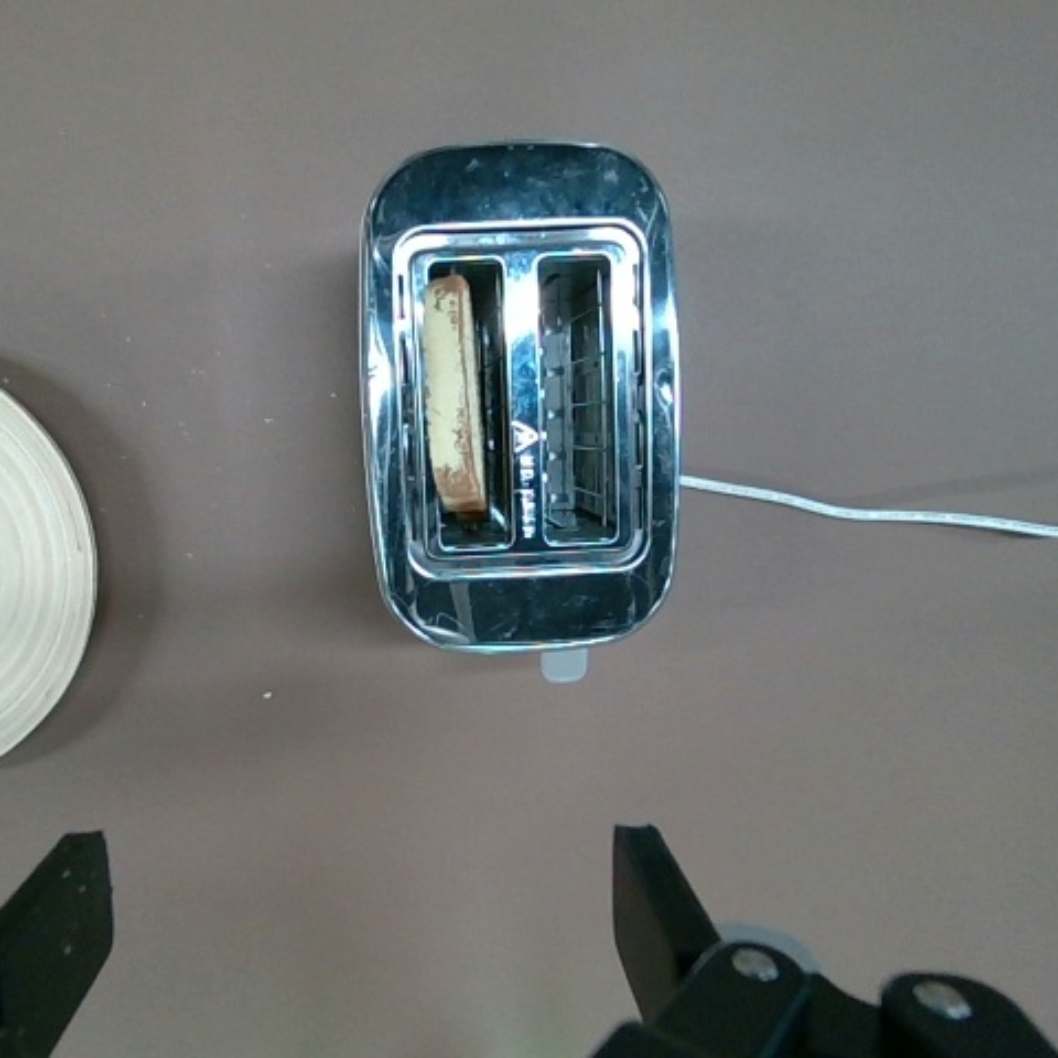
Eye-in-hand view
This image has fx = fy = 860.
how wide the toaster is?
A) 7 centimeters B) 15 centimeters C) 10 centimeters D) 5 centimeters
B) 15 centimeters

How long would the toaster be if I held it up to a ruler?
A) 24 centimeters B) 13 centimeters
A) 24 centimeters

